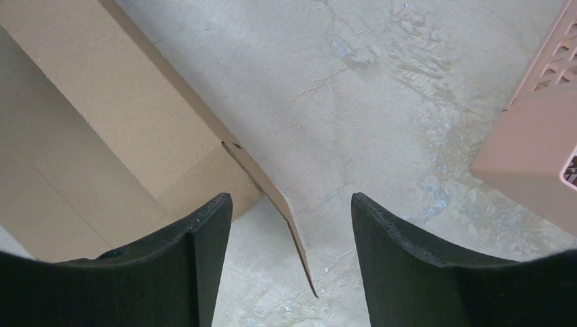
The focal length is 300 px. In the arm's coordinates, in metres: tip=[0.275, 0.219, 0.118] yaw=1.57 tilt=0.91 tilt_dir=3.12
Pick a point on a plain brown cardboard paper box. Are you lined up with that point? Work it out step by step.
Plain brown cardboard paper box: at (149, 116)
Spot straight below the gripper: (289, 187)
Gap right in the picture ≈ -0.075 m
Gap up in the picture ≈ 0.043 m
Picture right, in the arm's axes = (cos(yaw), sin(yaw)) = (cos(1.57), sin(1.57)) = (0.001, 1.000)
Picture up, in the arm's axes = (-sin(yaw), cos(yaw)) = (-1.000, 0.001)
Move = gap right · picture right + gap up · picture up = -0.075 · (0.001, 1.000) + 0.043 · (-1.000, 0.001) = (-0.043, -0.075) m
Target = tip + move = (0.275, 0.219) + (-0.043, -0.075) = (0.232, 0.144) m
Length of the move = √((-0.043)² + (-0.075)²) = 0.086 m
Lined up (within 0.02 m)? 0.086 ≥ 0.02, so no
